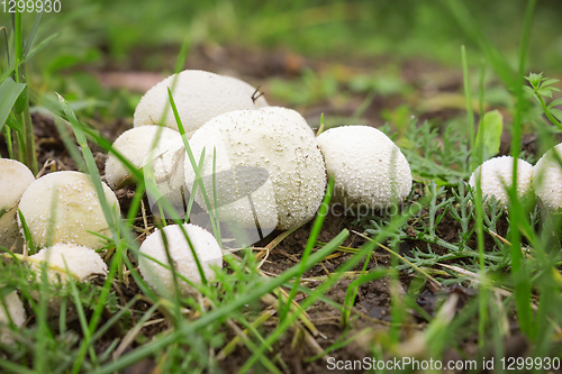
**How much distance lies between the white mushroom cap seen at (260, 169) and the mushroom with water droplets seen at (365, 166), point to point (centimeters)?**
3.9

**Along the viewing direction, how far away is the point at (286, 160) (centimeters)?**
18.1

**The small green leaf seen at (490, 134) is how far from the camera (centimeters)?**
24.2

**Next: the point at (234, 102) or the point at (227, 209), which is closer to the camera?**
point at (227, 209)

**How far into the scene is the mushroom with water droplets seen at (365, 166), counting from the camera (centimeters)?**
19.2

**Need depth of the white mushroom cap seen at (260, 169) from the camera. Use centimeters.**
17.9

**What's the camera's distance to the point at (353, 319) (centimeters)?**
15.1

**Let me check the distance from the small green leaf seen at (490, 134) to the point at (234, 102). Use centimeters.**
11.6

